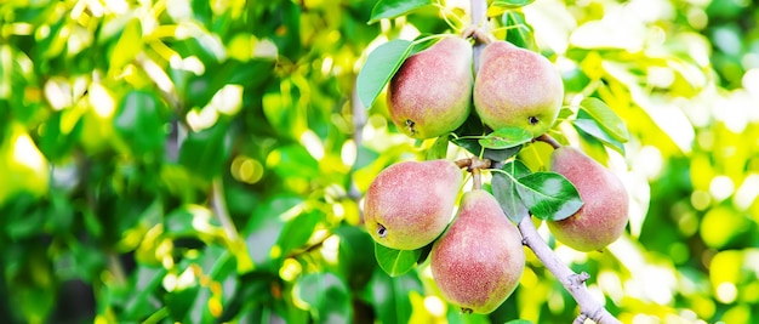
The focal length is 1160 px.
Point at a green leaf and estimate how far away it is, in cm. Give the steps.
Location: (549, 195)
Edges: (519, 185), (581, 206)
Size in pixels = √((581 − 519)² + (206 − 185)²) = 65 px
True size ≈ 4.9 cm
Depth = focal length × true size ÷ size in pixels = 1160 × 4.9 ÷ 65 = 87.4 cm
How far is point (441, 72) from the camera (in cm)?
86.6
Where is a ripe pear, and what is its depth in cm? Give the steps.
Location: (478, 255)
Edges: (473, 311), (484, 191)
Size in pixels = √((484 − 473)² + (311 − 191)²) = 121 px
True size ≈ 8.6 cm
Depth = focal length × true size ÷ size in pixels = 1160 × 8.6 ÷ 121 = 82.4 cm
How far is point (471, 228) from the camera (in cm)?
83.4
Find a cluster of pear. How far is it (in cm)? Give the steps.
Location: (480, 216)
Edges: (463, 39), (497, 306)
Size in pixels = √((497 − 463)² + (306 − 39)²) = 269 px
True size ≈ 19.8 cm
Depth = focal length × true size ÷ size in pixels = 1160 × 19.8 ÷ 269 = 85.4 cm
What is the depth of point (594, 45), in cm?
118.8
